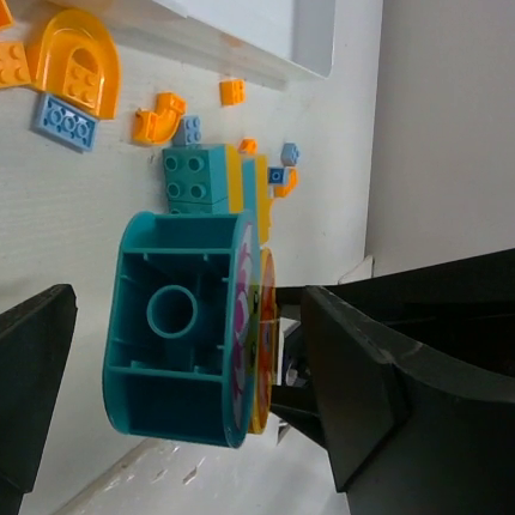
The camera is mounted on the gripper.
Question: Would shifting the teal rounded brick located at column 177, row 323 to the right, in the camera's view, reduce its clearance from the orange arch located at column 80, row 60?
Answer: No

Question: Which direction, right or left, would the orange arch located at column 80, row 60 travel in this view if relocated farther from the gripper on the same side?
Answer: Left

Question: In a y-up frame laid over the photo, is the y component of the offset vector from the orange arch located at column 80, row 60 toward the teal rounded brick located at column 177, row 323 positive or negative?
Answer: Negative

Question: Would the teal rounded brick located at column 177, row 323 have to move rightward in the picture to reach its centre?
Answer: Yes

Question: A robot must reject the incorrect claim about distance to the camera. Which does it reject: the teal rounded brick located at column 177, row 323 is nearer or the orange arch located at column 80, row 60 is nearer?
Answer: The orange arch is nearer

